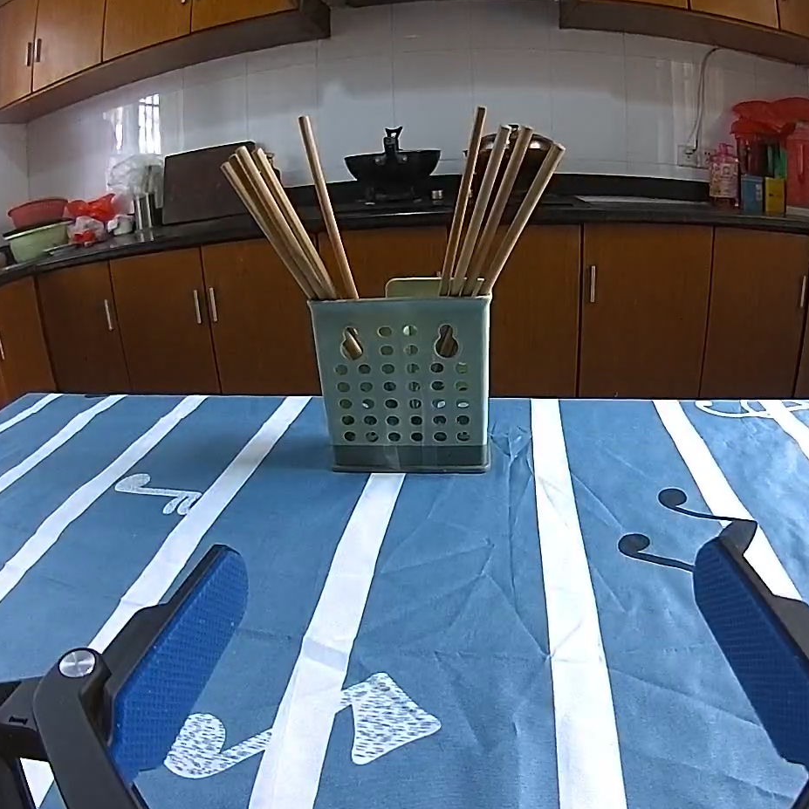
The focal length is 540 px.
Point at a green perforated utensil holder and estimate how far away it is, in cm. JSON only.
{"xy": [402, 362], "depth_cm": 39.5}
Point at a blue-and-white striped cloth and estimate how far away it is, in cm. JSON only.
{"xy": [470, 728], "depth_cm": 21.3}
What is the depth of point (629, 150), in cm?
189.4
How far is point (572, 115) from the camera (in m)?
1.85
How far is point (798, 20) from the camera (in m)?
1.34
